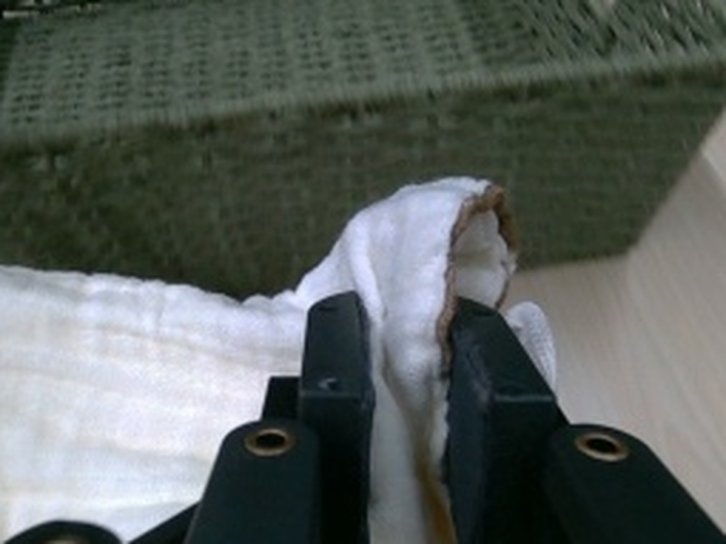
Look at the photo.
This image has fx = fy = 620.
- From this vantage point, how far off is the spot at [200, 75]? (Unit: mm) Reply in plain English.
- 386 millimetres.
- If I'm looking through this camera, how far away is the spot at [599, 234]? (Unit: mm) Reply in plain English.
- 288 millimetres or so.
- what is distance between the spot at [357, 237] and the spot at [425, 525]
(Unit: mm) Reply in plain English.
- Around 53 millimetres, point to point.
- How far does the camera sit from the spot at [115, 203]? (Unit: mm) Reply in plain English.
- Depth: 213 millimetres.
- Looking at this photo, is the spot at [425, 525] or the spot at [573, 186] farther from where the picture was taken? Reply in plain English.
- The spot at [573, 186], I'd say.
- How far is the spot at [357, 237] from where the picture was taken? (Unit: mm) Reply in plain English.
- That's 118 millimetres.
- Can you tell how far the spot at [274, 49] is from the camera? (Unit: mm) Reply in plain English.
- Roughly 400 millimetres.
